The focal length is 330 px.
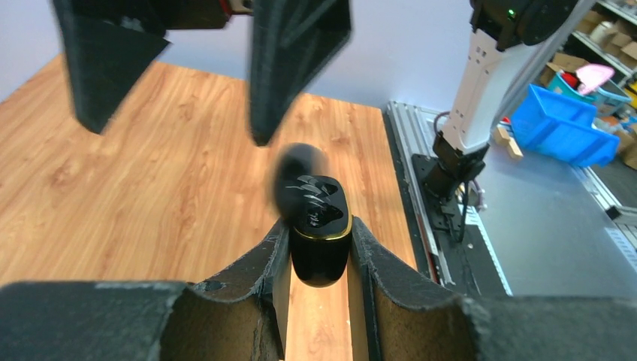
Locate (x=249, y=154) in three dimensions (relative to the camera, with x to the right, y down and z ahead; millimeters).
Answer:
(-139, -53, 600)

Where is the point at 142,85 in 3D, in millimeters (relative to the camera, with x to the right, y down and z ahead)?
(-370, -199, 655)

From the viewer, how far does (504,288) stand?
0.54 m

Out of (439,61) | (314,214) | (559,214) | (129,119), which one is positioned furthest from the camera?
(439,61)

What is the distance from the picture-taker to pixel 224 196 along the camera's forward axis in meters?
0.52

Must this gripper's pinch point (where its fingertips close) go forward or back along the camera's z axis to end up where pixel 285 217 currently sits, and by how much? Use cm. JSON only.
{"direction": "back", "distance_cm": 2.4}

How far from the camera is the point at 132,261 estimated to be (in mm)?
417

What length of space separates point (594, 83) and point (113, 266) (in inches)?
156.91

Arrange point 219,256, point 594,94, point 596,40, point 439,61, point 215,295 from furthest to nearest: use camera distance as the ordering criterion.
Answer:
point 596,40 → point 594,94 → point 439,61 → point 219,256 → point 215,295

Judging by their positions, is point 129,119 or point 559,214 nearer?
point 129,119

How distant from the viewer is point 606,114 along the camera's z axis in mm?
3115

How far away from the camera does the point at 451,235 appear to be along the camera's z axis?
0.59 metres

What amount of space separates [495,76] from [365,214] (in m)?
0.29

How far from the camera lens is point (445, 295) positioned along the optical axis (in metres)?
0.07

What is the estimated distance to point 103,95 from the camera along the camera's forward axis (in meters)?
0.15

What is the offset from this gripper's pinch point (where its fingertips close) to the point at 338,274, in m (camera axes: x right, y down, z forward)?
(0.007, 0.017, -0.025)

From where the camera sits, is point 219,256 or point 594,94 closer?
point 219,256

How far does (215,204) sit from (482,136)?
1.428 ft

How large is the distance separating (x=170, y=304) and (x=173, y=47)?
2.787ft

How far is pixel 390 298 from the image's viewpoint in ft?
0.21

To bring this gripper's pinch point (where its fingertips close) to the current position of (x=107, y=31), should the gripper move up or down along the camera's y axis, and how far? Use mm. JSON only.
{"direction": "up", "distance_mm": 89}

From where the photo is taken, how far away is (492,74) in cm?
41.3

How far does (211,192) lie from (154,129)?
0.18 m

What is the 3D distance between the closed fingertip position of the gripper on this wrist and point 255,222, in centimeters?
37.3

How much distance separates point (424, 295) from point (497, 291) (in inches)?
21.85

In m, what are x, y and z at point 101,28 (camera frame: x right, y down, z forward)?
(-0.102, -0.071, 0.147)

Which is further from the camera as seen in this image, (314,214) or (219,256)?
(219,256)
